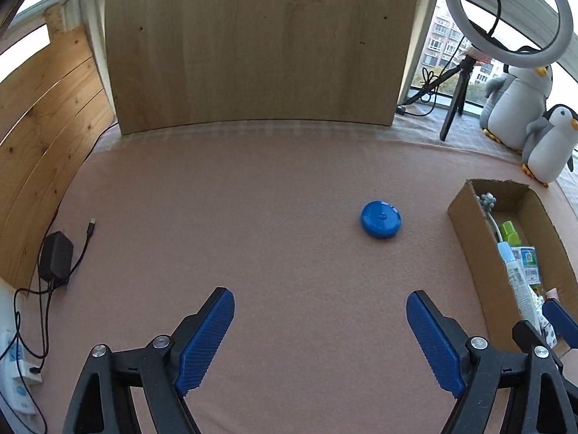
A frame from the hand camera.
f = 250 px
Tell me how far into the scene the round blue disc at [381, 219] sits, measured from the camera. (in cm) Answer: 29.1 cm.
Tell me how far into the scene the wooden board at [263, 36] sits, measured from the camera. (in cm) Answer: 30.2 cm.
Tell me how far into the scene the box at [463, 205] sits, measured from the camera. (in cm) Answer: 28.7 cm.
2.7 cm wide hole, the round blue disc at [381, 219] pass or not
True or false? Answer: False.
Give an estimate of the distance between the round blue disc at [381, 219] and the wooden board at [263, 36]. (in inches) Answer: 13.1 in.
